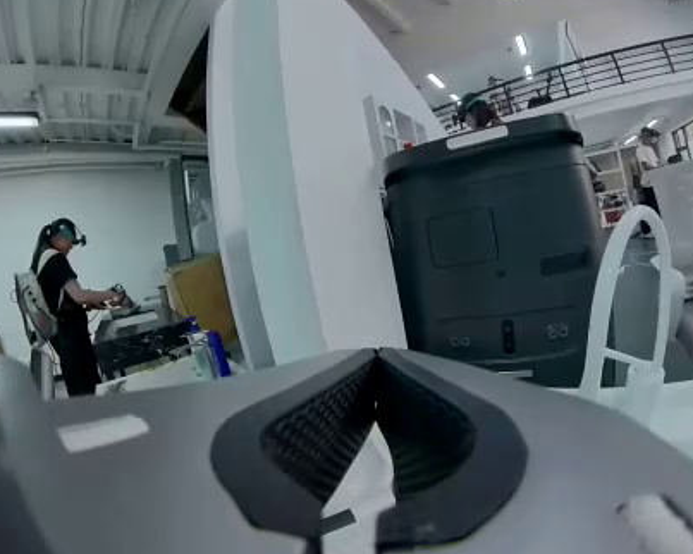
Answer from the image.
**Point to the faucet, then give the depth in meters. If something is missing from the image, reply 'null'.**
602,301, 0.147 m

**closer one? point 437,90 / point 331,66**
point 331,66

